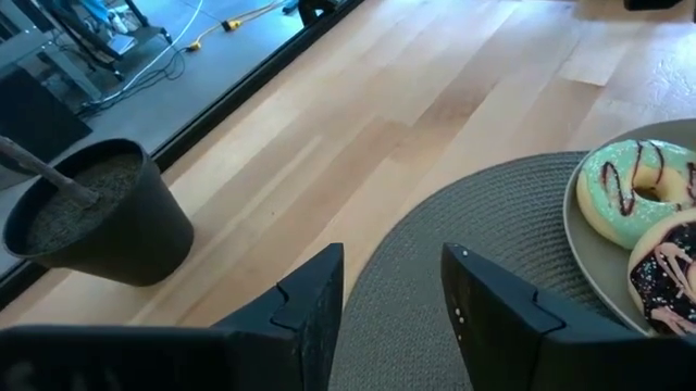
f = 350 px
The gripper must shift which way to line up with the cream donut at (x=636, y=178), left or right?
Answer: Right
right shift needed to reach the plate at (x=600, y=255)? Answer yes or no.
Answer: Yes
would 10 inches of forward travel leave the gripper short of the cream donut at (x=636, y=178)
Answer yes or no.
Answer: No
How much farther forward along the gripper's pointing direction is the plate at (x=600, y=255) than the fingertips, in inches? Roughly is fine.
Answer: 4 inches
